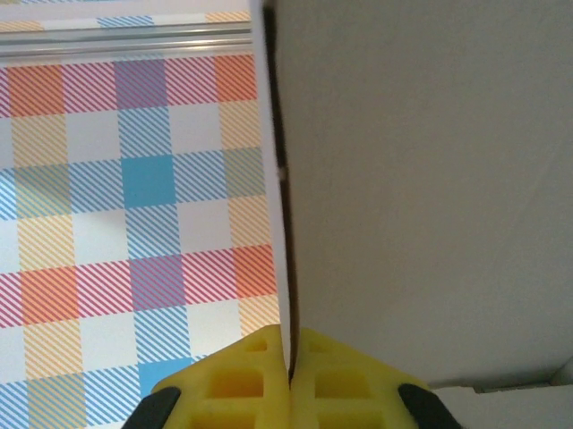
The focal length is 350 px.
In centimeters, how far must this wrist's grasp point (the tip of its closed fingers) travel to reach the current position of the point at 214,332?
54.2

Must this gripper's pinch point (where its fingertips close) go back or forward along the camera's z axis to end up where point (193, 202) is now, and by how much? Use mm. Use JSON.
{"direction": "forward", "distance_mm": 518}

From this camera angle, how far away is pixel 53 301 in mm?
575

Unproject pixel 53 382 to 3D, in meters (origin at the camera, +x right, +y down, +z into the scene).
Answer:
(-0.372, 0.270, 0.565)

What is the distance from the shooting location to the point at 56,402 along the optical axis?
1.847ft

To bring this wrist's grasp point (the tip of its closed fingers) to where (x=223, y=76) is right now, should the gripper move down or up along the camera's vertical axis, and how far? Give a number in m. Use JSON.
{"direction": "up", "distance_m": 0.287}

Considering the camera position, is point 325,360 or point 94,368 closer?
point 325,360

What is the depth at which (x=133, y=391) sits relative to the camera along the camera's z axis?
22.66 inches

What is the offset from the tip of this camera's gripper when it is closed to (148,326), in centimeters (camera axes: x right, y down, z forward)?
(-22.6, 15.1, 49.4)

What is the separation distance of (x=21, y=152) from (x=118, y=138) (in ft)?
0.529

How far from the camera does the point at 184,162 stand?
615mm

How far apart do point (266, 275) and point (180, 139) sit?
28.2 cm

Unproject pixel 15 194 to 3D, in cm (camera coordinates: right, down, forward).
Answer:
(-44.7, -3.6, 58.3)

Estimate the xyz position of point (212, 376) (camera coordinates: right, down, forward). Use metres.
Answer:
(-0.014, 0.032, 0.070)

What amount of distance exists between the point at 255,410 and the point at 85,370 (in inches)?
25.21

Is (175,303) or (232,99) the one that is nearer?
(175,303)

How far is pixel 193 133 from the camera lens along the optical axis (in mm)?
620

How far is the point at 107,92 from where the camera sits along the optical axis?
0.610 m

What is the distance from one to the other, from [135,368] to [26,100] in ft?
1.614

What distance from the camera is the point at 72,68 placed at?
0.607 meters

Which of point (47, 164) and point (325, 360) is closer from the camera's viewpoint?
point (325, 360)

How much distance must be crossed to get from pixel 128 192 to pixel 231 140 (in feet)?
0.652

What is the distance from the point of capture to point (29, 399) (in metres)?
0.560

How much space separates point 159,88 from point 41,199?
27.5cm

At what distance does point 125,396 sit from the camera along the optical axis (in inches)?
22.60
